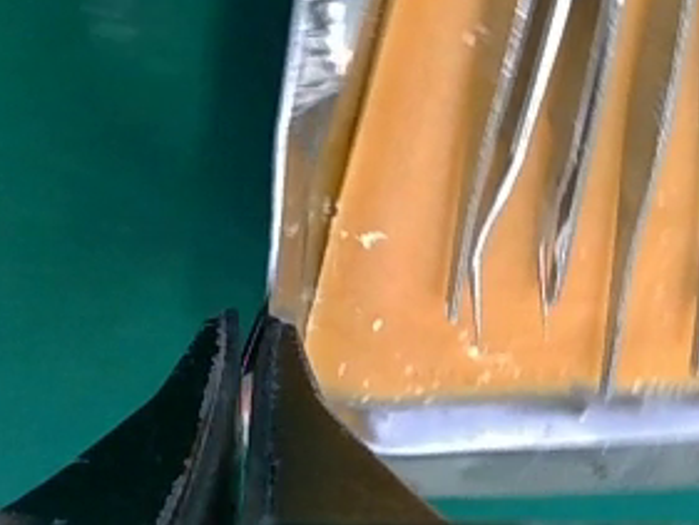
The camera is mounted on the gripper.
The camera is separated from pixel 371,18 by 14.6cm.
The camera depth at pixel 68,157 is 14.6cm.
The distance from the camera to pixel 603,488 minus the distance to pixel 394,212 comes out to 5.8cm.
Of pixel 125,162 and pixel 553,357, nearest the camera position is pixel 125,162.
distance from pixel 553,357 to pixel 603,488 is roughly 4.6cm
Along the camera's viewing axis, pixel 578,202 is 17.5cm out.
The actual distance between pixel 68,157 and pixel 578,202 is close to 8.8cm.
The Euclidean distance from pixel 394,212 to pixel 371,18 measures 3.5cm.
